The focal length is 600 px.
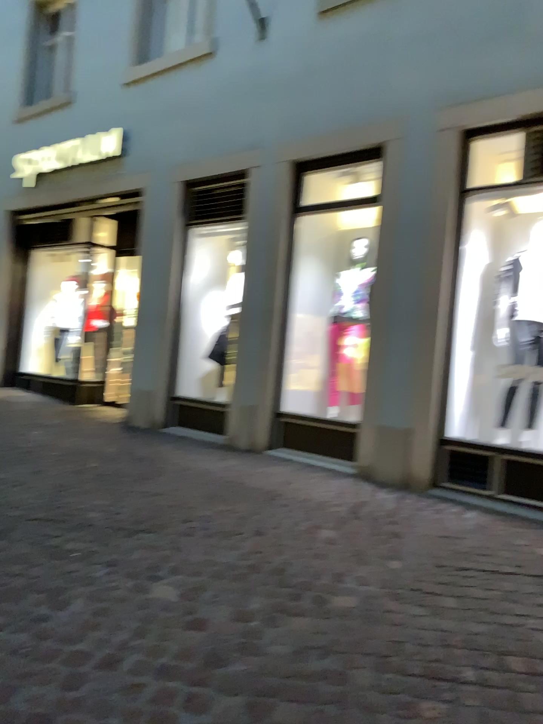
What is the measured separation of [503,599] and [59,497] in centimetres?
256

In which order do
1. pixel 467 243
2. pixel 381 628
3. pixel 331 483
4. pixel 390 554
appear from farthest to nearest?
pixel 467 243
pixel 331 483
pixel 390 554
pixel 381 628

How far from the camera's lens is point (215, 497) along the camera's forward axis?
3859 mm

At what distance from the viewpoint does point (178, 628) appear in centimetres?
232

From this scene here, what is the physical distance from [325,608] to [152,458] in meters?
2.68

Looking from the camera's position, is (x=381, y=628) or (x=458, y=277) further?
(x=458, y=277)

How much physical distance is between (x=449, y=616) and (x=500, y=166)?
311cm

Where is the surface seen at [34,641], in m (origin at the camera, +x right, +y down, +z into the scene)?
(-0.86, 1.05, 2.19)

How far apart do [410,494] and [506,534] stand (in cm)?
82

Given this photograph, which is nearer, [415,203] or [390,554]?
[390,554]

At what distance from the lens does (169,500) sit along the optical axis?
375 cm

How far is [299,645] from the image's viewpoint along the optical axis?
7.38 ft

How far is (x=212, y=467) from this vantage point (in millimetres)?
4723

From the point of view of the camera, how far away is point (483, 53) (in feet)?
13.9

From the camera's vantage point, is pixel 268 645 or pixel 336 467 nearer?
pixel 268 645

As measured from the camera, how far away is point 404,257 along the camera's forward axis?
4551mm

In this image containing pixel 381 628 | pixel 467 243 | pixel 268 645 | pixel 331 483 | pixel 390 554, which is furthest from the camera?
pixel 467 243

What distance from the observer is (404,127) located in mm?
4617

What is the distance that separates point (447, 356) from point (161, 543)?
263cm

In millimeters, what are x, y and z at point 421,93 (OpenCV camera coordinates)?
(1138, -1966, 4527)

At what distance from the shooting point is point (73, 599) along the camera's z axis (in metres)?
2.50

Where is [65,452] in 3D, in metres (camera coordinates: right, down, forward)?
(-1.67, 0.80, 4.89)

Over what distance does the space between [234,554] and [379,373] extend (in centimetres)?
210
